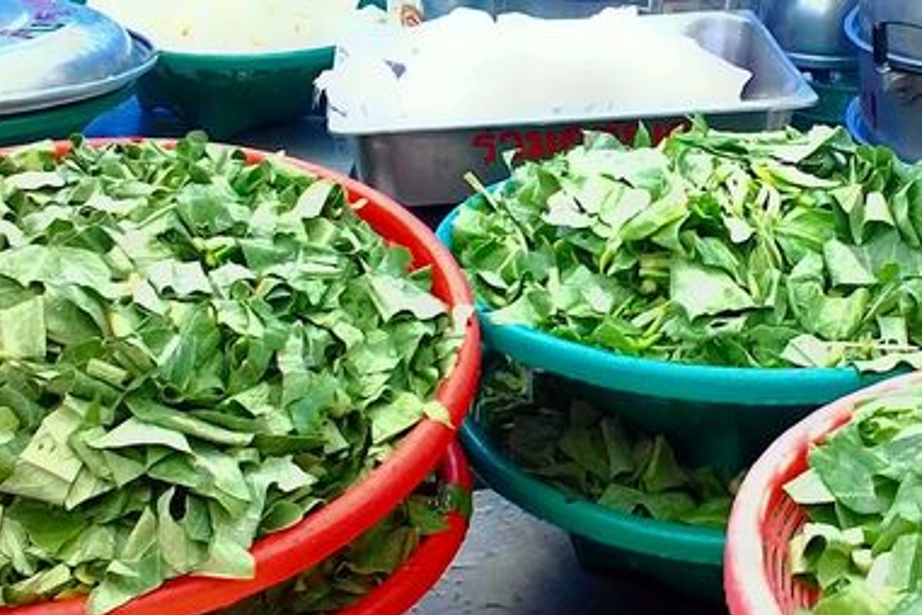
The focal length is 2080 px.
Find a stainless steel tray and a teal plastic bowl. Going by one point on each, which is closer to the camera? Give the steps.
Stainless steel tray: pixel (485, 146), depth ≈ 202.5 cm
Teal plastic bowl: pixel (676, 388), depth ≈ 153.7 cm
Comparison: 153.7 < 202.5
Closer to the camera: teal plastic bowl
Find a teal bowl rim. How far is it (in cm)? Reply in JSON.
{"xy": [659, 369], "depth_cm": 153.5}
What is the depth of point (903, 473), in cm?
138.9
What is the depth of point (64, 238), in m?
1.58
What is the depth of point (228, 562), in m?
1.36
